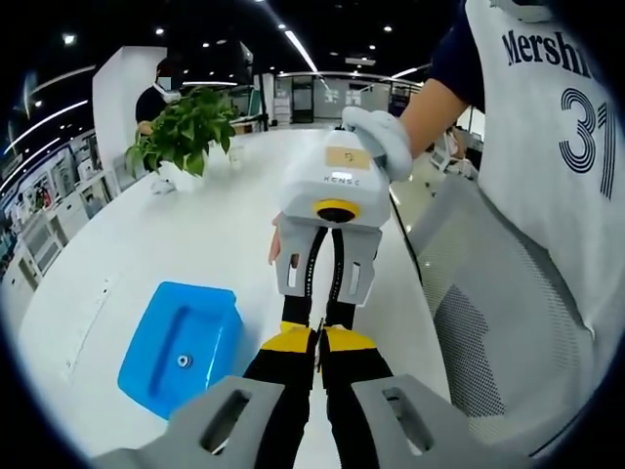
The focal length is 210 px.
Of point (288,73) and point (206,315), the one with the larger depth is point (288,73).
From where the picture was taken, point (414,80) is about 4.44 metres away.
The Euclidean distance from point (234,251) to point (206,315) measures 0.14 metres.
Of point (199,82) and point (234,251), the one nearer the lens is point (234,251).
